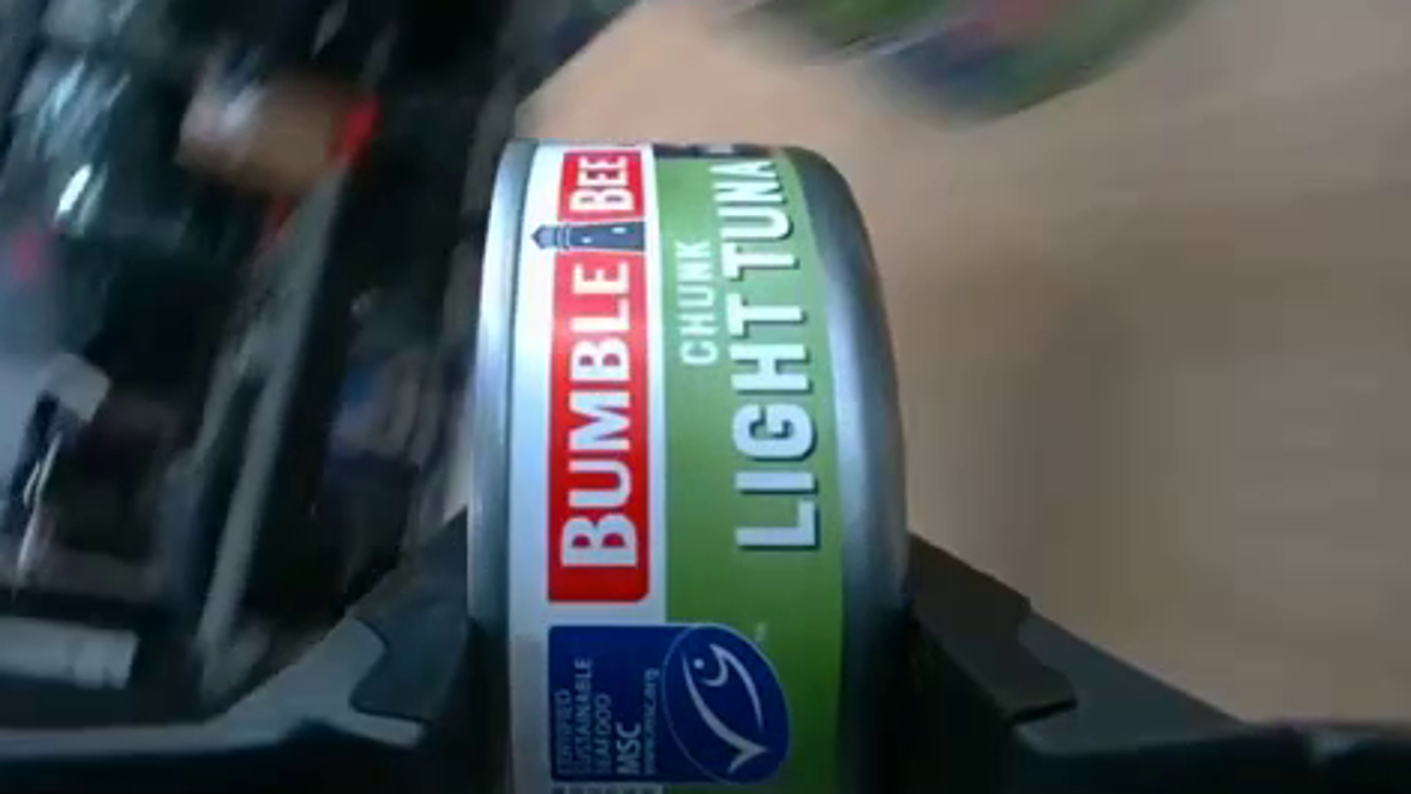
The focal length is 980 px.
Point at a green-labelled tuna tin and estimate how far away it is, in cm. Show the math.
Location: (699, 426)
Edge pixels: (471, 524), (903, 524)
Size in the image = 903 − 471 = 432 px
True size ≈ 3.4 cm
Depth = focal length × true size ÷ size in the image = 980 × 3.4 ÷ 432 = 7.7 cm
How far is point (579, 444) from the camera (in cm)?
7.7
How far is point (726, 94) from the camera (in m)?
0.259
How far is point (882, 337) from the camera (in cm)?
8.4
